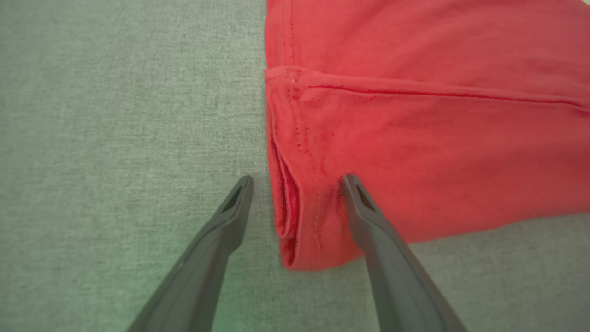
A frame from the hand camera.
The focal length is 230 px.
How far does the camera sit from the point at <206, 18> (m)? Reply in plain English. About 0.132 metres.
So how far is the point at <369, 122> from the point at <158, 86> (m)? Reply in plain English. Close to 0.113 metres.
What is the depth value of the point at <158, 86> (m)? Reply in plain English. Depth: 0.114 metres.
Going by depth from the camera, is the point at <373, 82> the nearer one relative to the point at <62, 236>? True or false? False
What depth would a depth sensor at the camera report for the point at <369, 122> (m)? Reply in plain English. Depth: 0.122 metres.
Looking at this photo, is the point at <530, 64> or the point at <203, 127> farther from where the picture was taken? Reply in plain English. I'd go with the point at <530, 64>.
how far is it the point at <373, 82> to the point at <206, 18>
[m] Reply in plain English. Looks like 0.108 metres.
